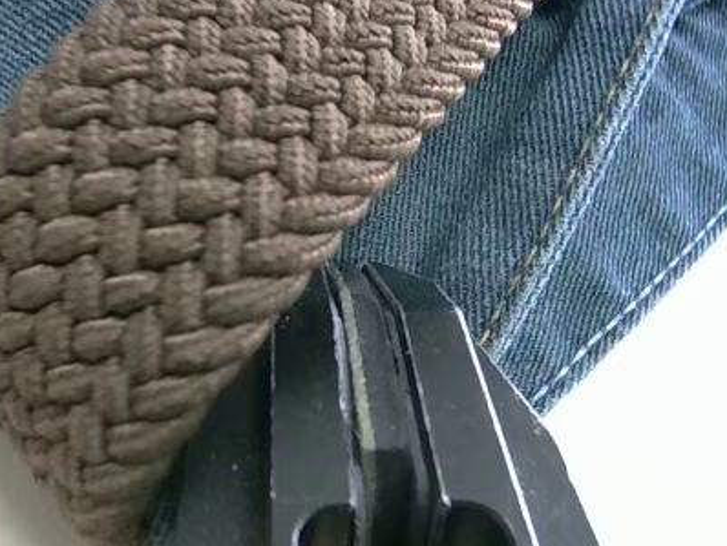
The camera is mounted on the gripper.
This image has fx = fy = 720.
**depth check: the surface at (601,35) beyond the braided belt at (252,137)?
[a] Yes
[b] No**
a

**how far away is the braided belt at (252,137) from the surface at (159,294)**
1.6 cm.

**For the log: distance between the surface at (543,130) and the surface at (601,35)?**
1.8 cm.

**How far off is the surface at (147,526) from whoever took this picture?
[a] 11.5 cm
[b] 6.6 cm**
b

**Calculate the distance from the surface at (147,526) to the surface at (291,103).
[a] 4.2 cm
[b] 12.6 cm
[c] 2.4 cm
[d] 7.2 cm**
a

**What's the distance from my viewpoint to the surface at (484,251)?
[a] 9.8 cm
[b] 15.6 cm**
a

